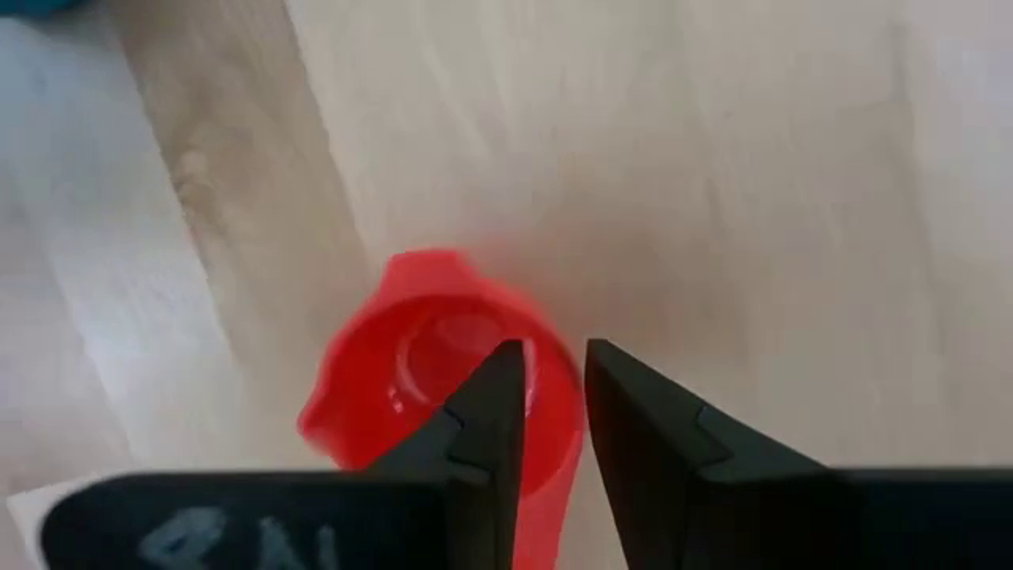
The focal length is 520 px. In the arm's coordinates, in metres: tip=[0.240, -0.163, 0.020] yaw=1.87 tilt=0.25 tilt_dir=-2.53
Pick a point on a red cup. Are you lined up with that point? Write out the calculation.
Red cup: at (415, 380)
Going straight down, the gripper lands at: (551, 352)
Gap right in the picture ≈ -0.031 m
Gap up in the picture ≈ -0.005 m
Picture right, in the arm's axes = (cos(yaw), sin(yaw)) = (cos(1.87), sin(1.87)) = (-0.295, 0.956)
Picture up, in the arm's axes = (-sin(yaw), cos(yaw)) = (-0.956, -0.295)
Move = gap right × picture right + gap up × picture up = -0.031 × (-0.295, 0.956) + (-0.005) × (-0.956, -0.295) = (0.014, -0.028) m
Target = tip + move = (0.240, -0.163) + (0.014, -0.028) = (0.254, -0.191) m
Length of the move = √(0.014² + (-0.028)²) = 0.031 m
Lined up (within 0.02 m)? 0.031 ≥ 0.02, so no
